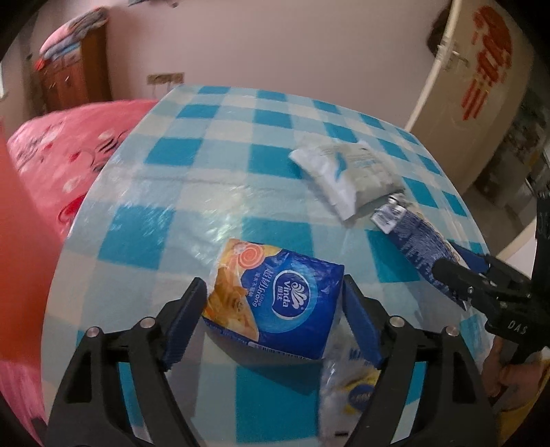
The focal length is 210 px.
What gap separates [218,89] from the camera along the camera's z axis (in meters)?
0.337

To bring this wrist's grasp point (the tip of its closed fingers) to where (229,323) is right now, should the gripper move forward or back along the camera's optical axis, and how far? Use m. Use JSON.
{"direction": "back", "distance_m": 0.029}

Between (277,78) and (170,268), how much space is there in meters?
1.412

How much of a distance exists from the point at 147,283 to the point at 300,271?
10.0 cm

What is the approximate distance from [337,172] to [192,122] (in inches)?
7.82

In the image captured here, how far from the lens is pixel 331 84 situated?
111.0 centimetres

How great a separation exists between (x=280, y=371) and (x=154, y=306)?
8.7 cm

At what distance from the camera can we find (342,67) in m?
0.998

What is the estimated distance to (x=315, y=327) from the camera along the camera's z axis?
0.093m

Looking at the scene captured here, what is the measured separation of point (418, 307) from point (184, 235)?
206 millimetres

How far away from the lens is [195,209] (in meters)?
0.163

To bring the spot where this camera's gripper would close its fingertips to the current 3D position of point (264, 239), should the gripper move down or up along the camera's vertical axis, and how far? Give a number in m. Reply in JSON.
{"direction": "up", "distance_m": 0.024}

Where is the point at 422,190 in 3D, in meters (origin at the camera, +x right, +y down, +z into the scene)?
(0.232, -0.052, 0.262)

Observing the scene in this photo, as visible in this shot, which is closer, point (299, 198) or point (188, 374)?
point (188, 374)

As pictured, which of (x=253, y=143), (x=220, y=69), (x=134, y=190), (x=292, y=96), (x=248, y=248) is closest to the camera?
(x=248, y=248)

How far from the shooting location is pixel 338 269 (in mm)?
109

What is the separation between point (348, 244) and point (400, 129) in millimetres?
451

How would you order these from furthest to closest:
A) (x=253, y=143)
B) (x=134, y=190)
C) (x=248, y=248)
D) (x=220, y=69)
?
(x=220, y=69) → (x=253, y=143) → (x=134, y=190) → (x=248, y=248)

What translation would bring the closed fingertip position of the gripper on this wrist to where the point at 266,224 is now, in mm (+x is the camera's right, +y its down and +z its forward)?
(-4, -35, 38)

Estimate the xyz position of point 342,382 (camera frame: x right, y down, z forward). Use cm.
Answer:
(4.0, 9.0, 9.0)

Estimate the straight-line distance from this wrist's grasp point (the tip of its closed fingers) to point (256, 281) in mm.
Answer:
26

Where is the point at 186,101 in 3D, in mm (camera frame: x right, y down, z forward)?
(-142, -204, 287)

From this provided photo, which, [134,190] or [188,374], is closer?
[188,374]

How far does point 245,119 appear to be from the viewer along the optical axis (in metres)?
0.270

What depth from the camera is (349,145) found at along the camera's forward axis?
0.240 m

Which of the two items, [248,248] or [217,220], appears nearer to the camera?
[248,248]

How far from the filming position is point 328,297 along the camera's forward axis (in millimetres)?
99
